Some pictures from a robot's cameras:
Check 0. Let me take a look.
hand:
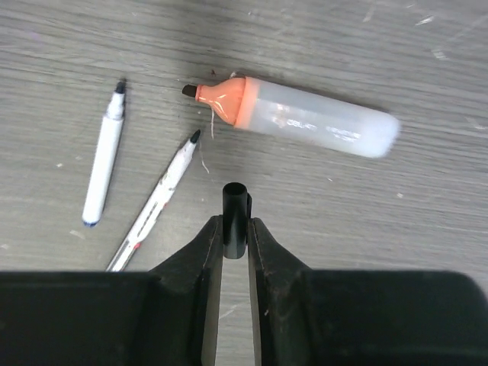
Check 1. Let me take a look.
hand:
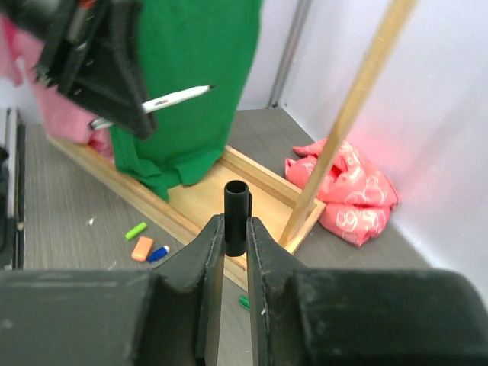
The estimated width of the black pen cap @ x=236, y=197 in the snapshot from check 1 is one centimetre.
